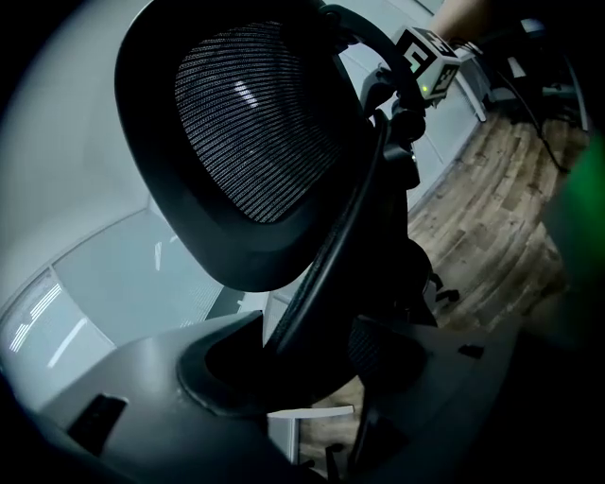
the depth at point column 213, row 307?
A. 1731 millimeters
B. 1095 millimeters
B.
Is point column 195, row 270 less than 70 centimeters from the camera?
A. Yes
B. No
B.
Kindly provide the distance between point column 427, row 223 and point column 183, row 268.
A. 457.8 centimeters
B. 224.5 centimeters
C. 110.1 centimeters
B.
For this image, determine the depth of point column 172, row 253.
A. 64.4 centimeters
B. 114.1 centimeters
B.
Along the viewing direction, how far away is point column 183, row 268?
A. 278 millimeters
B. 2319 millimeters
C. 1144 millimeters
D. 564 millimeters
C.
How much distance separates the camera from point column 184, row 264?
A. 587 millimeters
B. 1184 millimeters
B.
